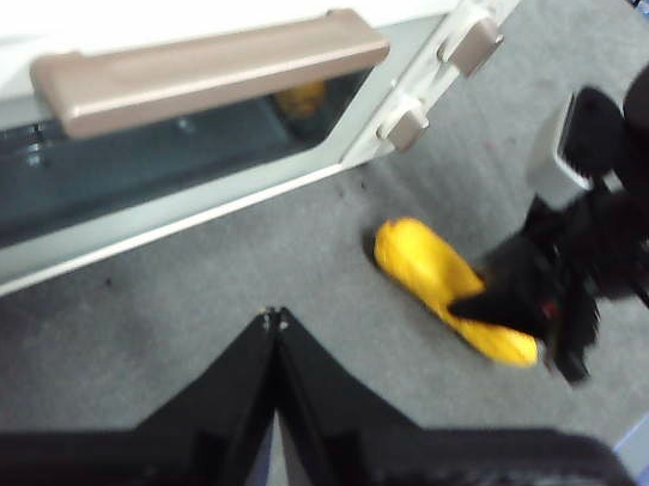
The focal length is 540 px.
[request] Please estimate how far the beige handle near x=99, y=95 lies ahead of the gripper tips along its pointing axis.
[reply] 6.1 cm
[request] What's the lateral misalignment of the beige handle relative to the jaws?
[reply] Left: 5.4 cm
